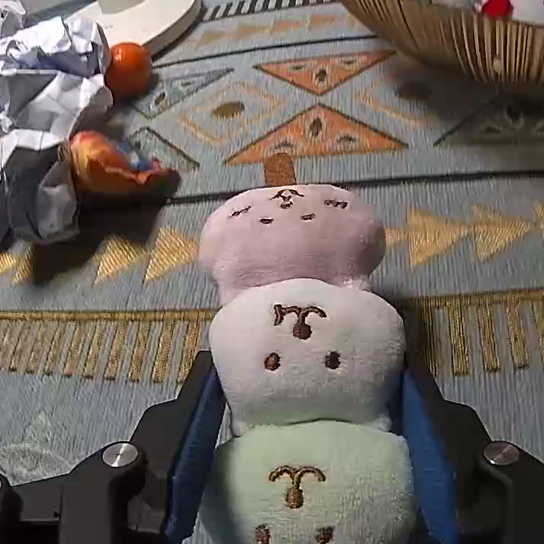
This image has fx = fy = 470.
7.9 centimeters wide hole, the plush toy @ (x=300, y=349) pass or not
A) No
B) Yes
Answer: B
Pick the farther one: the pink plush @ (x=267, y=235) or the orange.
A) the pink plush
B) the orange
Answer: B
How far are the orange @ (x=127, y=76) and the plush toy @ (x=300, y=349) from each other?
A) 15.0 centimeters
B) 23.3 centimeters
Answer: B
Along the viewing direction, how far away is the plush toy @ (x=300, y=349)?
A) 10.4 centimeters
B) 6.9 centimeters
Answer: A
